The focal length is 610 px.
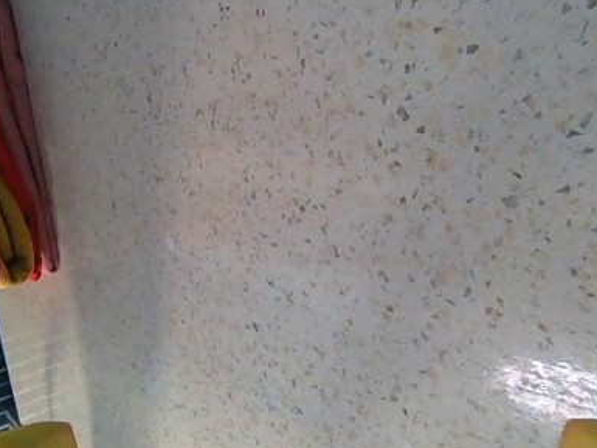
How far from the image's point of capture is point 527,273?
0.151 meters

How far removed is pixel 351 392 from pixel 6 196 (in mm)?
307

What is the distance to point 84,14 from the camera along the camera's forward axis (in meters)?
0.320

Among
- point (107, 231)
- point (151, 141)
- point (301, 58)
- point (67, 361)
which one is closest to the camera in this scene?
point (301, 58)

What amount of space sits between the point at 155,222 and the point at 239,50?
0.390 ft

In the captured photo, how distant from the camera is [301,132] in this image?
0.206m

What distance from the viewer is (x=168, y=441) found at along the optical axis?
364 millimetres

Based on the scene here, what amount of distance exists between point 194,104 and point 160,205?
6.6 cm

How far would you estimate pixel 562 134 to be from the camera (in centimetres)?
13.6

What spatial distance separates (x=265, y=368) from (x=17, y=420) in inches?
24.98

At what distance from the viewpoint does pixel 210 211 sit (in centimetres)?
26.6

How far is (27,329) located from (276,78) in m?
0.470

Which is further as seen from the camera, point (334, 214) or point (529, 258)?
point (334, 214)

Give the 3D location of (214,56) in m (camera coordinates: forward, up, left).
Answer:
(0.236, 0.065, 0.032)

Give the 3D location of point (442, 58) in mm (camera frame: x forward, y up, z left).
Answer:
(156, 43, -37)

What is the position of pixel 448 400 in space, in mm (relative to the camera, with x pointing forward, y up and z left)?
(182, -53, -45)

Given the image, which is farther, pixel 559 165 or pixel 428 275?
pixel 428 275

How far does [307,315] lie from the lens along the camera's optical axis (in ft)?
0.744

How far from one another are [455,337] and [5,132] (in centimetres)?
35.3

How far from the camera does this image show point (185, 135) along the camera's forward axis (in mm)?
268

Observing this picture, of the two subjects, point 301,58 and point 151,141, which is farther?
point 151,141

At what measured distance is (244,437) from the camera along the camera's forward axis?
0.947 feet

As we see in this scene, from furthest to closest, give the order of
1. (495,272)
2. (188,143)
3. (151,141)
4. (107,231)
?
(107,231)
(151,141)
(188,143)
(495,272)
